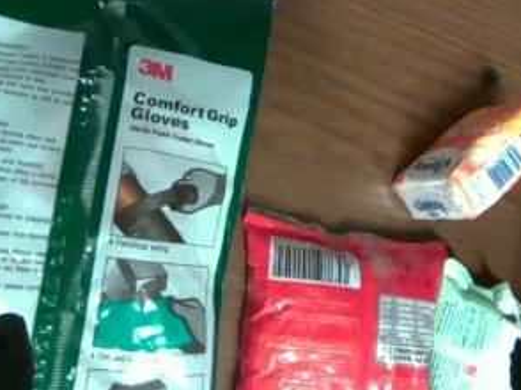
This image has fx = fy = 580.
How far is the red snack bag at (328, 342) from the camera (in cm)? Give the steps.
Physical span ≈ 8.9 cm
Opposite edges: (241, 337), (429, 348)
Span in the image = √((429 − 241)² + (348 − 337)²) = 188 px
Distance = focal length × physical span ÷ span in the image = 580 × 8.9 ÷ 188 = 27.5 cm
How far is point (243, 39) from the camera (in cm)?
27.8
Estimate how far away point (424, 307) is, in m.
0.278
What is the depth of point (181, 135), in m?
0.260
